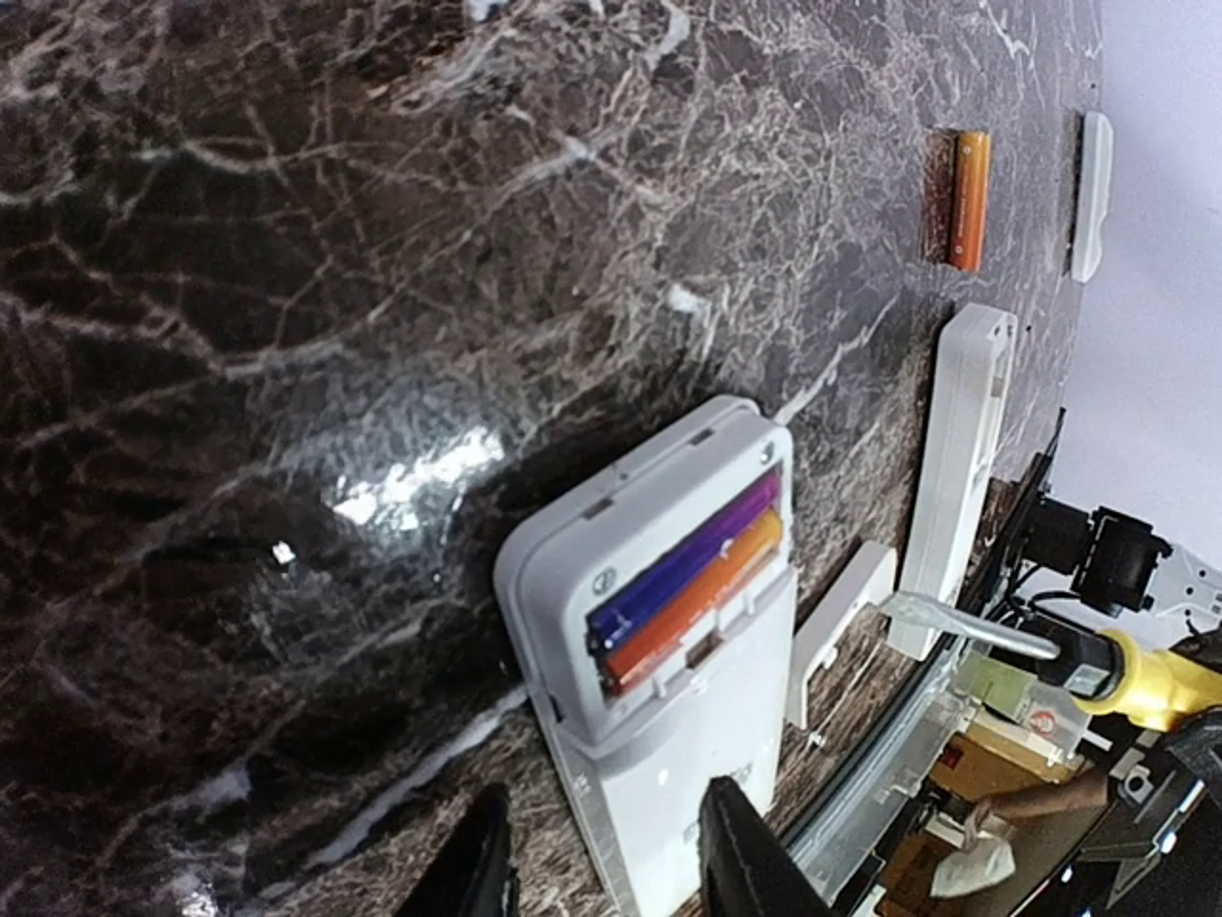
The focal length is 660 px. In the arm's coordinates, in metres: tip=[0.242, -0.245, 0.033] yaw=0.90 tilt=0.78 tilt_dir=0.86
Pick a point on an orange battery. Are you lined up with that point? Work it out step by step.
Orange battery: at (728, 574)
Going straight down, the gripper lands at: (584, 787)
Offset right in the picture ≈ 0.030 m
Offset up in the picture ≈ 0.028 m
Picture right, in the arm's axes = (cos(yaw), sin(yaw)) = (cos(0.90), sin(0.90)) = (0.622, 0.783)
Picture up, in the arm's axes = (-sin(yaw), cos(yaw)) = (-0.783, 0.622)
Move = offset right × picture right + offset up × picture up = 0.030 × (0.622, 0.783) + 0.028 × (-0.783, 0.622) = (-0.003, 0.041) m
New position = tip + move = (0.242, -0.245) + (-0.003, 0.041) = (0.239, -0.204) m
Distance to move = √((-0.003)² + 0.041²) = 0.041 m
Lined up (within 0.02 m)? 0.041 ≥ 0.02, so no
